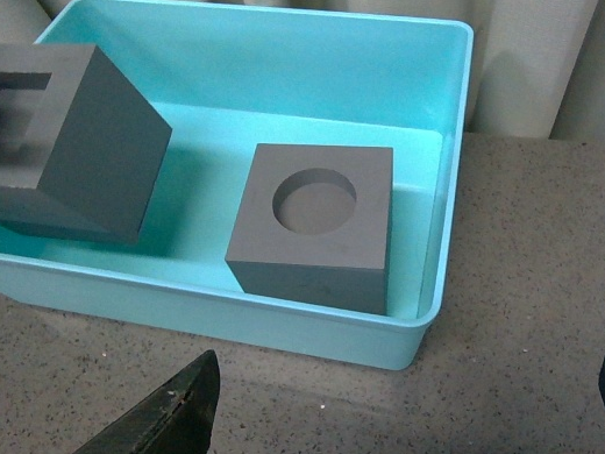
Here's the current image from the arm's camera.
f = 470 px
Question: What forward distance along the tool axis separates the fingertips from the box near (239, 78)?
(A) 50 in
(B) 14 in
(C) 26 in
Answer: (B)

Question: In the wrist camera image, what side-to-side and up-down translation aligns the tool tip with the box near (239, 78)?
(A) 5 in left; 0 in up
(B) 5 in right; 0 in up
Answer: (A)

